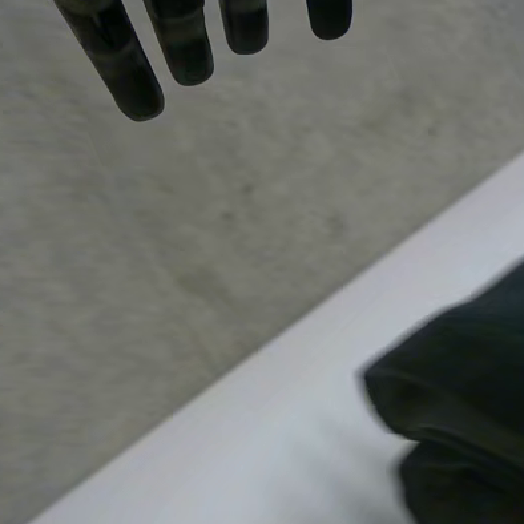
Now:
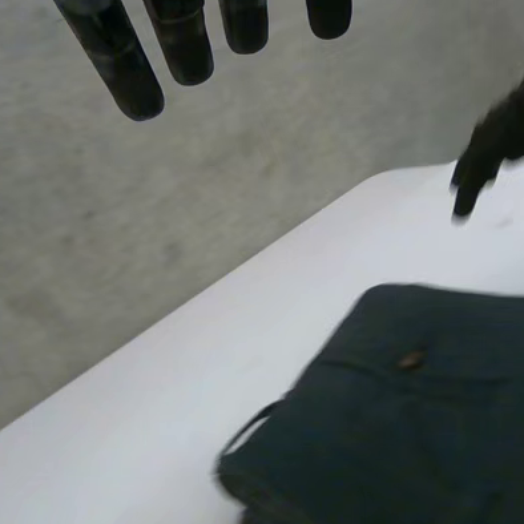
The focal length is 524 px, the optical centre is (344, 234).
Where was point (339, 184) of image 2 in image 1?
[517, 140]
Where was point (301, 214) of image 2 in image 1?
[475, 177]
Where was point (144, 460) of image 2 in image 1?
[309, 444]
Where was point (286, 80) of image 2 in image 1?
[445, 26]
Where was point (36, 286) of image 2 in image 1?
[202, 264]
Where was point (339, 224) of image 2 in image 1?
[523, 178]
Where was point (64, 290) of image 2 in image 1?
[229, 267]
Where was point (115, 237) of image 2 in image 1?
[275, 210]
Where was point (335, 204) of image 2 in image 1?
[515, 162]
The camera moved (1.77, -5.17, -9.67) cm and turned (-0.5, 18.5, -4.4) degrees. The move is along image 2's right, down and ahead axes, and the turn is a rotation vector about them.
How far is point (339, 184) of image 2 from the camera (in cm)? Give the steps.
Same point in image 1: (517, 140)
Lens distortion: small
Without the rotation = (517, 140) rotated by (0.5, -18.5, 4.4) degrees = (349, 147)
Shift in y = 147 − 184 = -37 px
Pixels from centre = 147 − 234 = -87 px
Depth = (focal length × move down − pixels from centre × move ahead) ÷ shift = (524 × (-5.17) − (-87) × (-9.67)) ÷ (-37) = (-2709.08 − 841.29) ÷ (-37) = -3550.37 ÷ (-37) = 96.0 cm
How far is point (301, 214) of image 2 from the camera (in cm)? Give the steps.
Same point in image 1: (475, 177)
Lens distortion: small
Without the rotation = (475, 177) rotated by (0.5, -18.5, 4.4) degrees = (307, 178)
Shift in y = 178 − 214 = -36 px
Pixels from centre = 178 − 234 = -56 px
Depth = (focal length × move down − pixels from centre × move ahead) ÷ shift = (524 × (-5.17) − (-56) × (-9.67)) ÷ (-36) = (-2709.08 − 541.52) ÷ (-36) = -3250.6 ÷ (-36) = 90.3 cm
